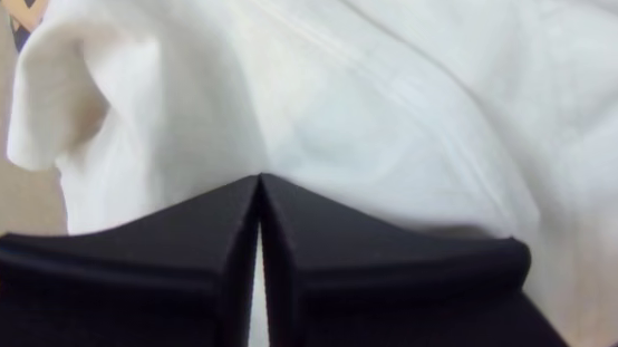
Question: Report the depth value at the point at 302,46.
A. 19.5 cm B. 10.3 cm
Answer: B

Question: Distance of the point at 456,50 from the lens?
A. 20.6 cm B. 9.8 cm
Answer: B

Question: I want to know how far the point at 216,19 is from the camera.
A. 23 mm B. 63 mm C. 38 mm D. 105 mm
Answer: D

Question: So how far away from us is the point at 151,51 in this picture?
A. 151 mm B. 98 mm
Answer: B

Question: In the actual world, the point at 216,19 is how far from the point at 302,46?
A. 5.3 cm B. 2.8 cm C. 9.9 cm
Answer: B

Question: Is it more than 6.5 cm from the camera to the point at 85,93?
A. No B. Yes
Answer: B

